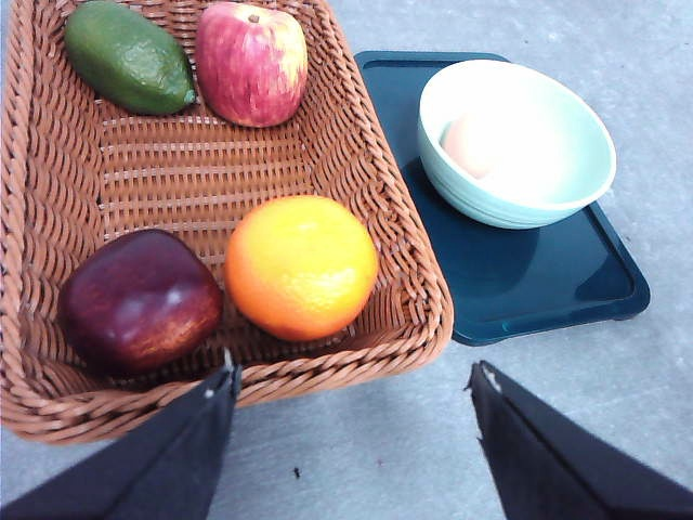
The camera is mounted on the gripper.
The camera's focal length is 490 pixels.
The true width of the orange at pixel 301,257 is 7.3 cm.
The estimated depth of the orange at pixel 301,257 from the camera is 22.8 cm.
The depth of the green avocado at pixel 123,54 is 29.0 cm.
